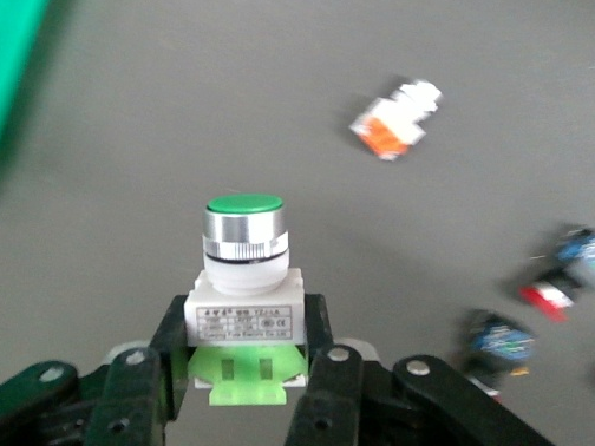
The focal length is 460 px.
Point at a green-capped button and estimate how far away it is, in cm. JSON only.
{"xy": [234, 203], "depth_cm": 15.2}
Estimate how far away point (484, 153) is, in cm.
37.8
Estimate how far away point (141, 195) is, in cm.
39.9
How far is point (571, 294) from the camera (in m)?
0.37
